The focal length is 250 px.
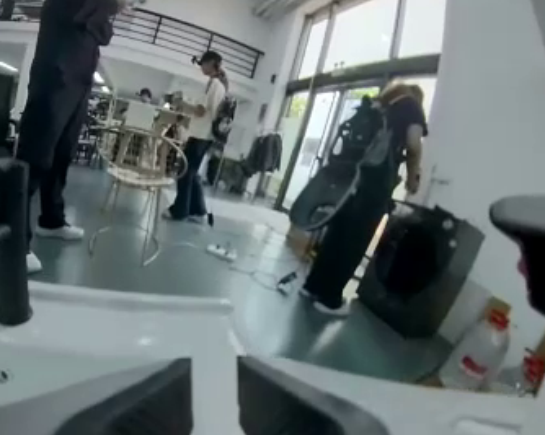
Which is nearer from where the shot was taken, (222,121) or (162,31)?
(222,121)

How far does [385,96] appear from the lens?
1287 millimetres

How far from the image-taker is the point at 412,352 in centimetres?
137.3

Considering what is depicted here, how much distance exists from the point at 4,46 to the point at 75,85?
542.2 cm

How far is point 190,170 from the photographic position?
208.4 centimetres

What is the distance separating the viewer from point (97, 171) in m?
2.946

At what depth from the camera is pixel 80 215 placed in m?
1.444

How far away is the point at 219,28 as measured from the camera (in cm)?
461.0

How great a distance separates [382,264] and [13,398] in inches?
77.42

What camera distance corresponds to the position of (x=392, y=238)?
69.54 inches

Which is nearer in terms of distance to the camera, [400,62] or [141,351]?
[141,351]

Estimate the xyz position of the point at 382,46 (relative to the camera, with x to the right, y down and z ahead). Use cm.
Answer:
(166.3, -238.8, 316.5)

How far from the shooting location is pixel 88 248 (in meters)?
1.108

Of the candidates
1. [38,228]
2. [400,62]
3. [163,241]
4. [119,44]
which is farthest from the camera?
[119,44]

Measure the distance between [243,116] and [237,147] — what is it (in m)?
0.751

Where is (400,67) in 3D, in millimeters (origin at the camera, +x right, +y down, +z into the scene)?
(1696, -1873, 2882)

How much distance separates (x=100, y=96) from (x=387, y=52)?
5100 mm

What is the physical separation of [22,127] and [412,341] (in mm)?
2473

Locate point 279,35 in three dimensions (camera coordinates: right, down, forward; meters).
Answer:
(0.345, -3.897, 4.777)

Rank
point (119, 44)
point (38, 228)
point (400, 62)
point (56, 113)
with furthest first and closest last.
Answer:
1. point (119, 44)
2. point (400, 62)
3. point (38, 228)
4. point (56, 113)

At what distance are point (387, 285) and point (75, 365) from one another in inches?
73.58

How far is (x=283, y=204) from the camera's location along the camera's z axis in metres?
4.601

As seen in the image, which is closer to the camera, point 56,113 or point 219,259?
point 56,113
